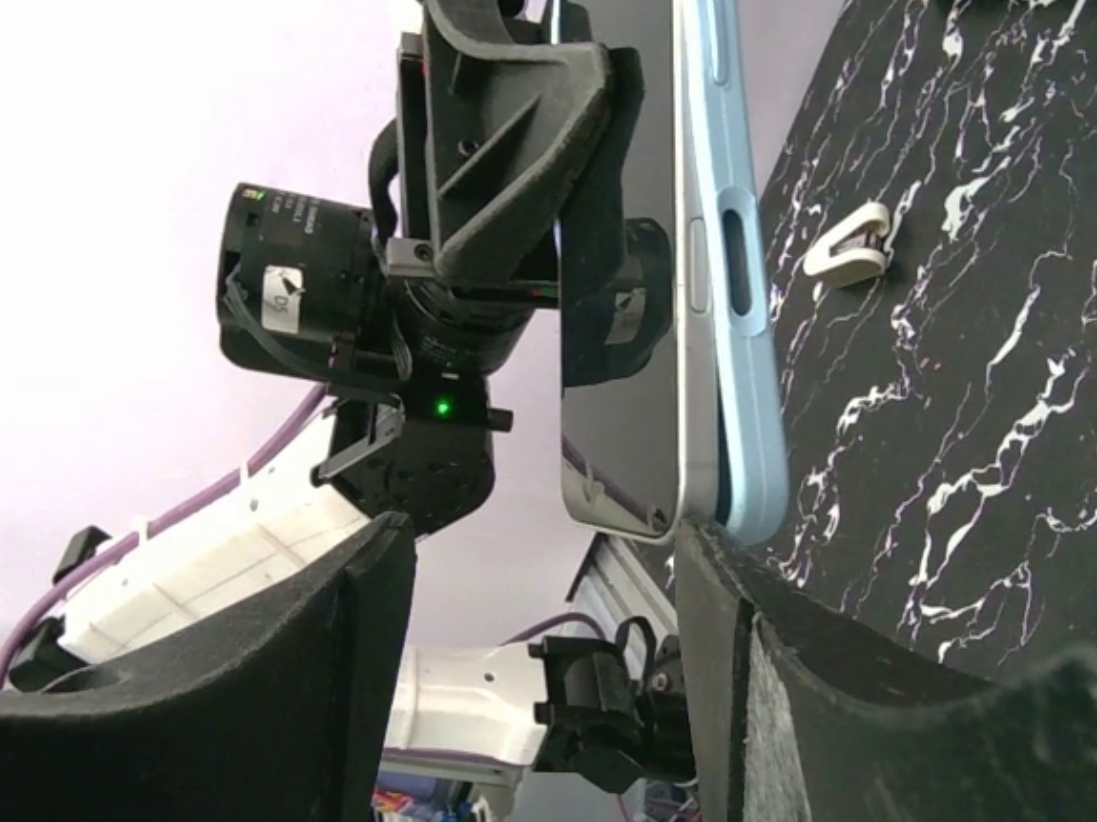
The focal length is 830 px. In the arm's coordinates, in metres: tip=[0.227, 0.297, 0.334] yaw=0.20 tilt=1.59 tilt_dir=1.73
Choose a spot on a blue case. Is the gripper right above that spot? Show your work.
Blue case: at (714, 86)
Going straight down, the gripper lands: right of the picture
Error right in the picture ~ 0.063 m (as if seen from straight overhead; perspective puts the point's pixel left of the landing spot)
Error up in the picture ~ 0.057 m
Picture right, in the arm's axes = (cos(yaw), sin(yaw)) = (cos(0.20), sin(0.20)) = (0.980, 0.199)
Picture up, in the arm's axes = (-sin(yaw), cos(yaw)) = (-0.199, 0.980)
Move = error right * picture right + error up * picture up = 0.063 * (0.980, 0.199) + 0.057 * (-0.199, 0.980) = (0.050, 0.068) m
Target = tip + move = (0.227, 0.297) + (0.050, 0.068) = (0.277, 0.365) m
Length of the move = sqrt(0.050**2 + 0.068**2) = 0.084 m
Lined up (within 0.02 m)? 0.084 >= 0.02, so no
